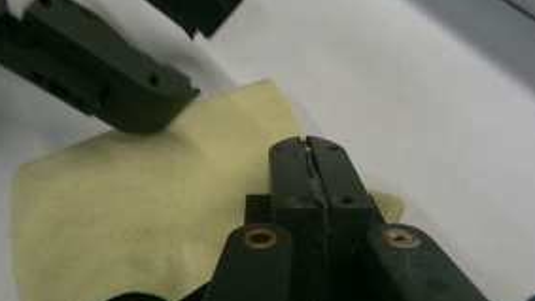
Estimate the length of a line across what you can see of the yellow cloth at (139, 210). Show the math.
Physical size ~ 9.1 cm
Edges: (17, 280), (295, 123)
Size in the image = sqrt((295 - 17)**2 + (280 - 123)**2) = 319 px
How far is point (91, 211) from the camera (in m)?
0.10
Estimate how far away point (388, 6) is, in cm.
16.5
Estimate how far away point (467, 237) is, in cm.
11.6
